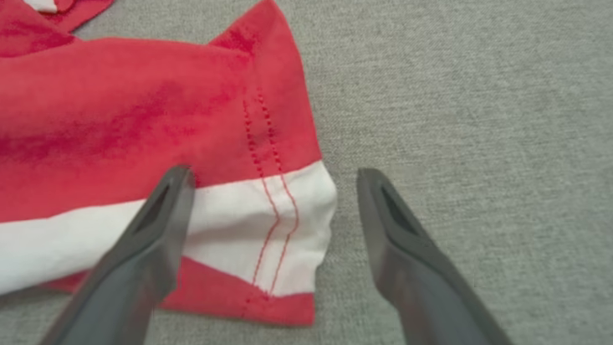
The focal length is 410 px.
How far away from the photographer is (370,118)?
0.480 feet

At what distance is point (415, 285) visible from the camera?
7.7 centimetres

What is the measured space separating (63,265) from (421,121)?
0.391 feet

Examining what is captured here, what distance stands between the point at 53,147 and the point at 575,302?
15.1 centimetres

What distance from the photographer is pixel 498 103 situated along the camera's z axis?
15.0 centimetres

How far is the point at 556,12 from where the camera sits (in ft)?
0.585

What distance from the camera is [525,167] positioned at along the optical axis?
13.6 centimetres

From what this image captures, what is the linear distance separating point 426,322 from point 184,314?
0.068 metres

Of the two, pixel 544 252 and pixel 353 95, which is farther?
pixel 353 95

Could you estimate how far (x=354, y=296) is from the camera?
0.115 m

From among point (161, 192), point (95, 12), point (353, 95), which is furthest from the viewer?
point (95, 12)

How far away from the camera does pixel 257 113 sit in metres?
0.112

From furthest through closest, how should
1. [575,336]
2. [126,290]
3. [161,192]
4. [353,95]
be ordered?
1. [353,95]
2. [575,336]
3. [161,192]
4. [126,290]

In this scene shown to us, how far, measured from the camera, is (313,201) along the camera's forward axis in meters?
0.107

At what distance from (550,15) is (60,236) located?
0.200 m

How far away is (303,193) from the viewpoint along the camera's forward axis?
4.20 inches

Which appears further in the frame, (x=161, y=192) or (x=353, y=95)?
(x=353, y=95)

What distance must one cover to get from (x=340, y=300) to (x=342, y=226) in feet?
0.069

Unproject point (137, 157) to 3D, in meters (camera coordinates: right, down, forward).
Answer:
(-0.050, -0.004, 0.117)

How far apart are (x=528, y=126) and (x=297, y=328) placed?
10.0 cm

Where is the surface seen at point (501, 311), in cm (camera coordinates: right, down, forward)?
(5.0, 3.6, 11.5)

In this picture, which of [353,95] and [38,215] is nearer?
[38,215]

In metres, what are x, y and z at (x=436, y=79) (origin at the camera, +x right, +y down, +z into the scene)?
(0.047, -0.034, 0.156)
